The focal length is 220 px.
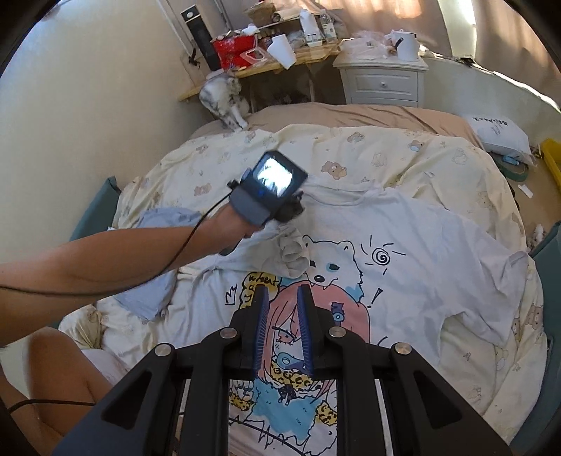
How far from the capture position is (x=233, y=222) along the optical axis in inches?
14.94

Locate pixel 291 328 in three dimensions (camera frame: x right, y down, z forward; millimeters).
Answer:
(19, 179, 379)

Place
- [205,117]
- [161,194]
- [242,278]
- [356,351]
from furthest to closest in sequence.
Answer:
[205,117]
[161,194]
[242,278]
[356,351]

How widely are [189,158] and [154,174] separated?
18.5 cm

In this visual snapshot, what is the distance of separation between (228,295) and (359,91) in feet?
3.744

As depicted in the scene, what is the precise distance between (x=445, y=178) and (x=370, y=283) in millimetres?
322

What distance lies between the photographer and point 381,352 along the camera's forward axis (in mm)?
71

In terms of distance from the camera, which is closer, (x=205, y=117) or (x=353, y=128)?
(x=353, y=128)

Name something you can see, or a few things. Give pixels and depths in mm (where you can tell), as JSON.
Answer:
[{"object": "outstretched forearm", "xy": [115, 260]}, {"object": "bed", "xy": [350, 115], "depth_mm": 673}, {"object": "bear-print duvet", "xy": [350, 157], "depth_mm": 532}]

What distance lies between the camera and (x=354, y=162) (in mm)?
522

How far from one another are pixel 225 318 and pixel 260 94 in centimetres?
140.2

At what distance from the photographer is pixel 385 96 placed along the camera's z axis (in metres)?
0.876

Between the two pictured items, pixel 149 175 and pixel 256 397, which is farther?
pixel 149 175

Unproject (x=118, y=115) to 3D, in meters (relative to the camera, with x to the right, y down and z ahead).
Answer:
(-0.784, -0.567, 0.705)

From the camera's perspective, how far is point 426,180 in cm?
42.3

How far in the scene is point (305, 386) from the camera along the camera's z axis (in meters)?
0.320

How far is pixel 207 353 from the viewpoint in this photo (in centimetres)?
6.8

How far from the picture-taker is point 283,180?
35.4cm
